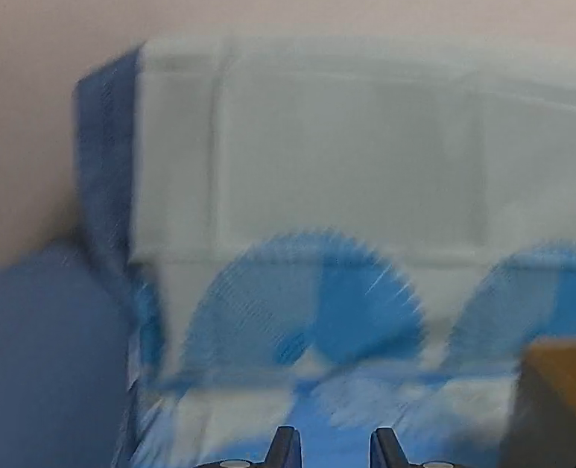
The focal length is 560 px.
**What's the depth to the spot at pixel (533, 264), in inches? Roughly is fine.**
About 25 in.

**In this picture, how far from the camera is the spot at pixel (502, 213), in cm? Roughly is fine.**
About 63 cm.

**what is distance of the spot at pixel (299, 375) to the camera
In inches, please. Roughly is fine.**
About 24 in.

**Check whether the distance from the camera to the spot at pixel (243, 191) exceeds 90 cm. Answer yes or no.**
No.

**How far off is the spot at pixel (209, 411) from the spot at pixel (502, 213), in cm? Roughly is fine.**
About 41 cm.

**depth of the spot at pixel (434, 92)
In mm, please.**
About 629 mm.

